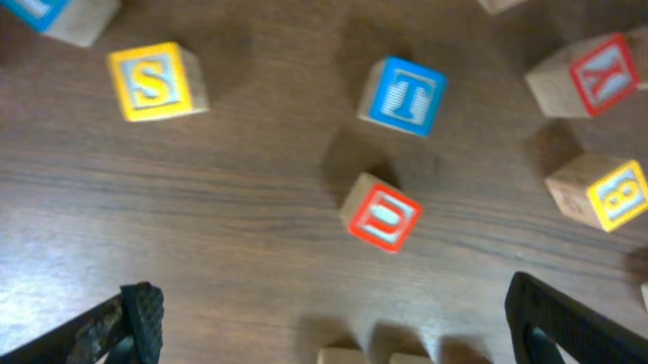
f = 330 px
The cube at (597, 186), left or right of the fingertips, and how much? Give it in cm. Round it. 15 cm right
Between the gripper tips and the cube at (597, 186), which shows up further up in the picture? the cube at (597, 186)
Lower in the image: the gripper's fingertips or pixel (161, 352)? pixel (161, 352)
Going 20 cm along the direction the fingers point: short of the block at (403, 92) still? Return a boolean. false
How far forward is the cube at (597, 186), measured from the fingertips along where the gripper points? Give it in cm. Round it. 9 cm
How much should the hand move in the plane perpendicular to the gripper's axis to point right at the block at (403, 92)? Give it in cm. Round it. 4 cm right, 4 cm up
